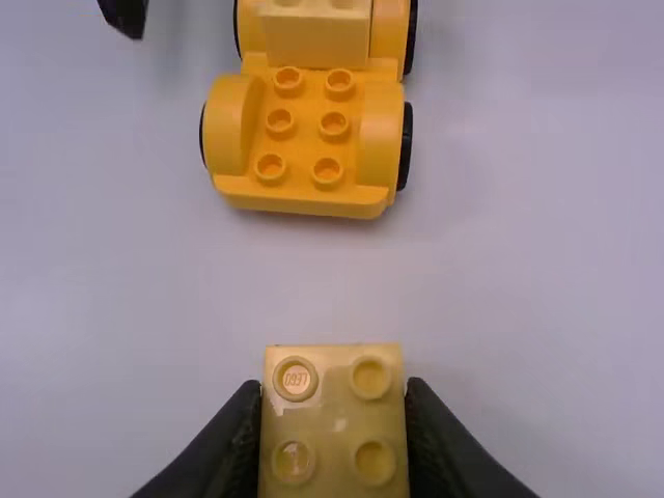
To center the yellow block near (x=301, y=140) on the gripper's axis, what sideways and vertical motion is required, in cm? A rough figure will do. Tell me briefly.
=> It's 1 cm left and 5 cm up.
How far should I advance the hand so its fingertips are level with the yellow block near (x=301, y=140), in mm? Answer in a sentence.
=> To be level with the yellow block near (x=301, y=140), the gripper must still advance 53 mm.
